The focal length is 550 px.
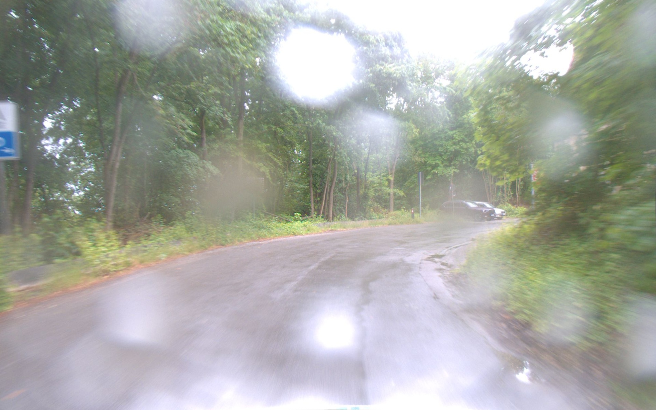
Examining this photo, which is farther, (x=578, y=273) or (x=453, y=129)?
(x=453, y=129)

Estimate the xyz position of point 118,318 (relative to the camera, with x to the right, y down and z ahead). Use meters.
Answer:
(-2.70, 1.40, 6.93)

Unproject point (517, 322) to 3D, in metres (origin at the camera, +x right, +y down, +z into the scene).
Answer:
(2.39, 1.49, 7.17)

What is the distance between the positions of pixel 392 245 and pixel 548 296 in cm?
1331

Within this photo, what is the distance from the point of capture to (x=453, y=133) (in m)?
63.6

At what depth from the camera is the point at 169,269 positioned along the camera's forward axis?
1156 cm

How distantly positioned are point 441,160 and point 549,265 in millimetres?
58316

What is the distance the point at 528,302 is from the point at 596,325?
57.8 inches

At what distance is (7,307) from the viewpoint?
7389 millimetres

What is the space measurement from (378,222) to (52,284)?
2631 centimetres

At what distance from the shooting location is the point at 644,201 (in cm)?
482

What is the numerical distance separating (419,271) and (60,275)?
7.43 metres

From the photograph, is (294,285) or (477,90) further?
(477,90)

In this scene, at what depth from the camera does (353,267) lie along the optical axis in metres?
13.2

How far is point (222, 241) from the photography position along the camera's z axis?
60.0 ft

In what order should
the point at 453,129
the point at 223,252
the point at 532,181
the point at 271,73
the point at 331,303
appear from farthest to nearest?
the point at 453,129, the point at 271,73, the point at 223,252, the point at 532,181, the point at 331,303

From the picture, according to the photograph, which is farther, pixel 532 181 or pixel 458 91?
pixel 458 91

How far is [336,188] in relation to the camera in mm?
41324

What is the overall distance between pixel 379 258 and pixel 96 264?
26.6ft

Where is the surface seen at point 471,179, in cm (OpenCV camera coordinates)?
(1785, -271, 7133)

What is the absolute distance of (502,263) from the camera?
10333mm

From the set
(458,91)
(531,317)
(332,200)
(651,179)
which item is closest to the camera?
(651,179)

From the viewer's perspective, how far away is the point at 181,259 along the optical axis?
13.6 metres
